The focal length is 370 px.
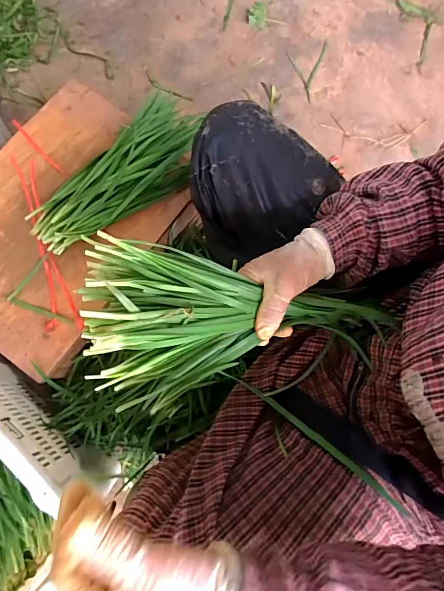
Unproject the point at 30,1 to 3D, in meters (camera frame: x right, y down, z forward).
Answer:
(-0.508, -0.780, 0.990)

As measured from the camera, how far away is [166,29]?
1.00 metres

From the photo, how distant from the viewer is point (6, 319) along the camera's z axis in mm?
600

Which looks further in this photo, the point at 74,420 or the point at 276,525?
the point at 74,420

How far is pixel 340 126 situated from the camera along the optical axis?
0.95 m

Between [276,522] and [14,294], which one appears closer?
[276,522]

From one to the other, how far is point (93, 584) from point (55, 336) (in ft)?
1.38

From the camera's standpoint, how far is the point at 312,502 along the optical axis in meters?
0.42

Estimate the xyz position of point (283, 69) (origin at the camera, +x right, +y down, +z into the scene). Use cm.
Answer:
(16.4, -59.9, 98.9)

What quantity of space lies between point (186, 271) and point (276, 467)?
267mm

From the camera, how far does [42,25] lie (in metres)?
0.99

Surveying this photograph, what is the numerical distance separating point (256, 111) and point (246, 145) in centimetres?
4.6

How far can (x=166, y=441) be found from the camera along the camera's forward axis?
0.69 metres

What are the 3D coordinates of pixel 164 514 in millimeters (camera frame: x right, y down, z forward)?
(-62, 240, 408)

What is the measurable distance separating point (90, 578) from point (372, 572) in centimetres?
21.4

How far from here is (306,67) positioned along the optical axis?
99.2 cm

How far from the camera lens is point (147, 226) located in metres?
0.63

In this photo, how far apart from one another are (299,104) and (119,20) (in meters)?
0.54

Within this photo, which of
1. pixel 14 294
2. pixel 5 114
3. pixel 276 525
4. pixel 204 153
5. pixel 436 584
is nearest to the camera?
pixel 436 584

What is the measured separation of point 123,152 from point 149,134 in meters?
0.06

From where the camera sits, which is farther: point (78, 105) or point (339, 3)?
point (339, 3)

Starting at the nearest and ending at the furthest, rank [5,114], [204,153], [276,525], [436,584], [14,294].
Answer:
[436,584], [276,525], [204,153], [14,294], [5,114]

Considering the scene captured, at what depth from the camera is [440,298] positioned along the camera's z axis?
14.34 inches
